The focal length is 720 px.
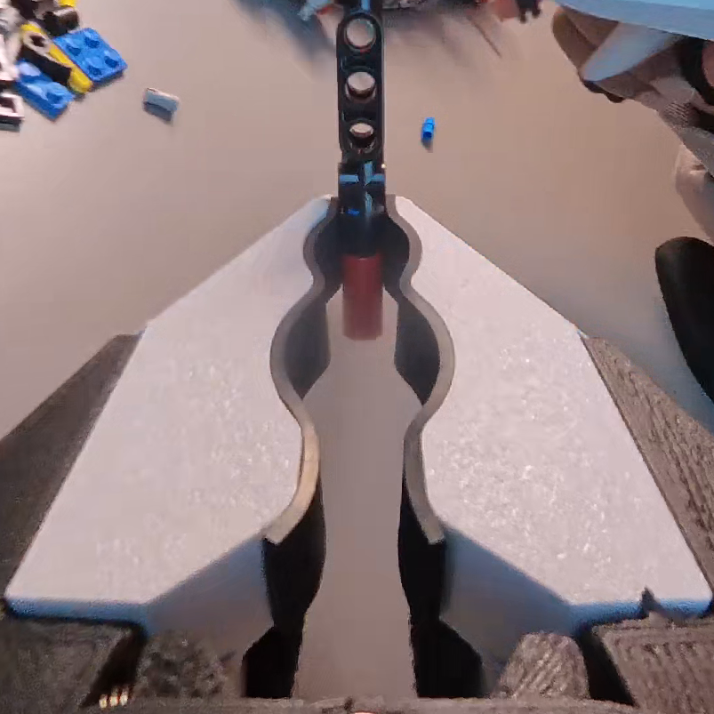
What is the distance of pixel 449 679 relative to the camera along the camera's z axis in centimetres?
19.0

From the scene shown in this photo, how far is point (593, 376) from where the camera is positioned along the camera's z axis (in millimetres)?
90

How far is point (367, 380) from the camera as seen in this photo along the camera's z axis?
22.1 centimetres

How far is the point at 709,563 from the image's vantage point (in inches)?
2.77

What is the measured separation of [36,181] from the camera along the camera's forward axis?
0.18 metres

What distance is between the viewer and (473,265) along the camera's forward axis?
0.11 meters

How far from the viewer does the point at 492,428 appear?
0.08 meters

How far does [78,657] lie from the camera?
0.210ft

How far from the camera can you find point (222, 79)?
24.0cm
